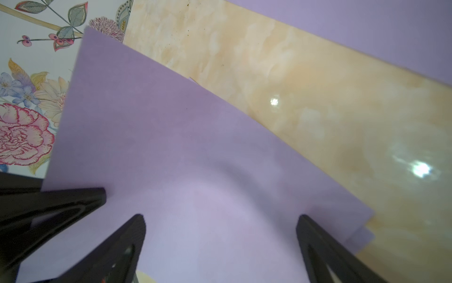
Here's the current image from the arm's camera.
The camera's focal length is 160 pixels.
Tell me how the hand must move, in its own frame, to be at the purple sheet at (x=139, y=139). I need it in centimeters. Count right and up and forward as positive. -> -5.8, 3.7, 3.4
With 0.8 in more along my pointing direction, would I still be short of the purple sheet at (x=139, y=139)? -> Yes
